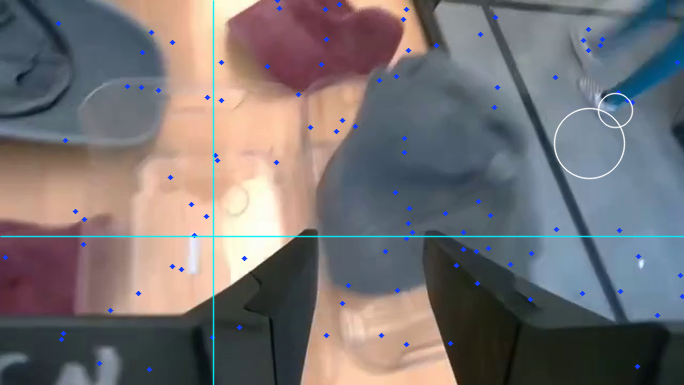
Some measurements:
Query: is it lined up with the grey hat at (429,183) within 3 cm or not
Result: no
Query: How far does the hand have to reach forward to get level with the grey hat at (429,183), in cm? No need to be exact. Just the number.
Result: 15
